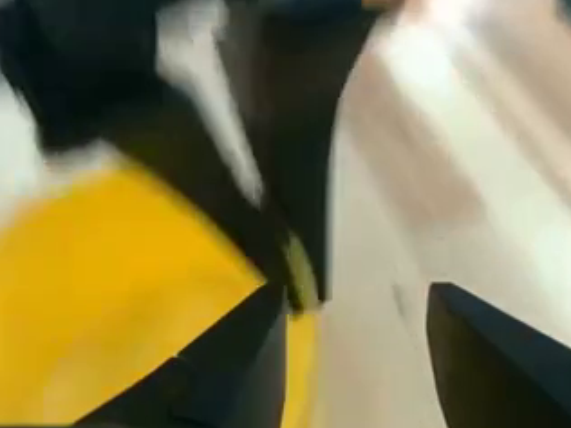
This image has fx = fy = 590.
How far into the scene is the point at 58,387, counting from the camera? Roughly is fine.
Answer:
19 centimeters
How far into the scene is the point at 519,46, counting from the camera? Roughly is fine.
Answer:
32 centimeters
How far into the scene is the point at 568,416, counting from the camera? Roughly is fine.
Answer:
6 centimeters
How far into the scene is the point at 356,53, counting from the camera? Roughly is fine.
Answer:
12 centimeters
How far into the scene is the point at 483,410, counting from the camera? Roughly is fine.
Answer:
8 centimeters
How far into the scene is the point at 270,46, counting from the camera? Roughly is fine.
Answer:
11 centimeters
